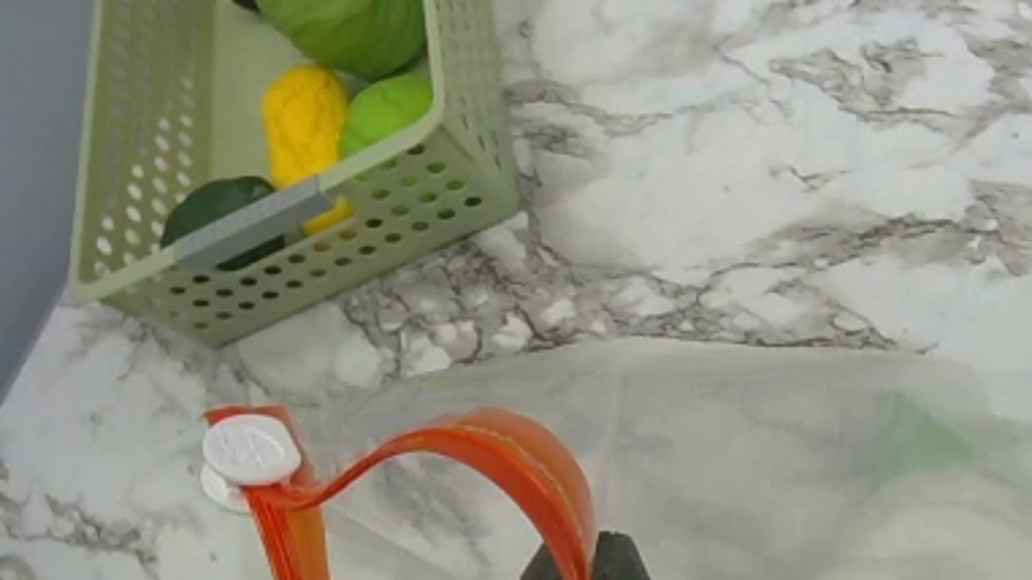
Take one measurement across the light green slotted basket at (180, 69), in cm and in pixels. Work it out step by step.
True size ≈ 21.9 cm
Edge pixels: (91, 80), (491, 24)
Size in pixels = √((491 − 91)² + (80 − 24)²) = 404 px
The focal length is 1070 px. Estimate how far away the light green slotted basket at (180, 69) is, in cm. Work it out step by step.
Depth = focal length × true size ÷ size in pixels = 1070 × 21.9 ÷ 404 = 58.0 cm
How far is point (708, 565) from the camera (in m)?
0.40
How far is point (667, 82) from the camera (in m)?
0.50
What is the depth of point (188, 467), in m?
0.54
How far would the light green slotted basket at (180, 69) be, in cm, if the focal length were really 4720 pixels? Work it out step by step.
Depth = focal length × true size ÷ size in pixels = 4720 × 21.9 ÷ 404 = 255.9 cm
